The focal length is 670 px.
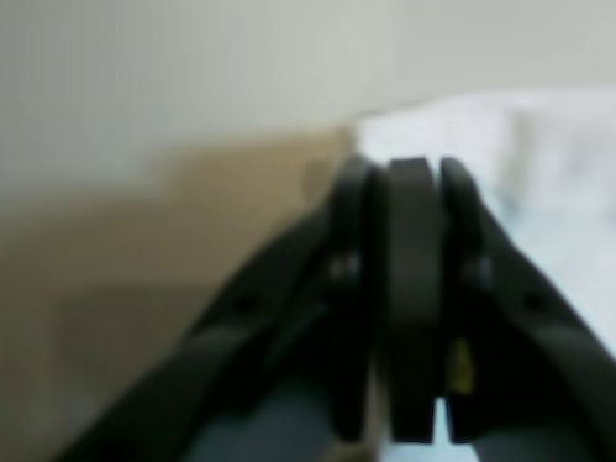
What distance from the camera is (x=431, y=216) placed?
10.3cm

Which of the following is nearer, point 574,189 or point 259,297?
point 259,297

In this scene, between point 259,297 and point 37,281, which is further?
point 37,281

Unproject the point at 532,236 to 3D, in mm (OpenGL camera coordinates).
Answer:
(50, -1, -142)

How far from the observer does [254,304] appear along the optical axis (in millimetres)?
90

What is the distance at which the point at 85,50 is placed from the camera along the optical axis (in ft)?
0.559

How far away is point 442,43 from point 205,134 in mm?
61

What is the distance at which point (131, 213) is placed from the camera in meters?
0.177

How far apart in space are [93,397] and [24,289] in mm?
34

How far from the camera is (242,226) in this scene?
0.561 feet

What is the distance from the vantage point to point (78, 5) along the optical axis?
16.9 centimetres

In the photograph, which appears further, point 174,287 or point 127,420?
point 174,287

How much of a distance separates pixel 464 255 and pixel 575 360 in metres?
0.027

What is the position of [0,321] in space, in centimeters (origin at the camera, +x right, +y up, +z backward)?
(-8.0, -2.4, -19.0)

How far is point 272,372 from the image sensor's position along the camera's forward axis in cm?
8.1

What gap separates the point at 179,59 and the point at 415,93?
57 millimetres

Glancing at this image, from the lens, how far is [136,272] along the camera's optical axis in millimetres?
180

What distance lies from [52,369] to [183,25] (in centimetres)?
9.8

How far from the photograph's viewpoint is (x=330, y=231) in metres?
0.101

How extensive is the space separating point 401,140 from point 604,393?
9.7 cm

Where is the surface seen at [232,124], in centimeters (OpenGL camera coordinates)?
(-1.7, 2.6, -16.7)
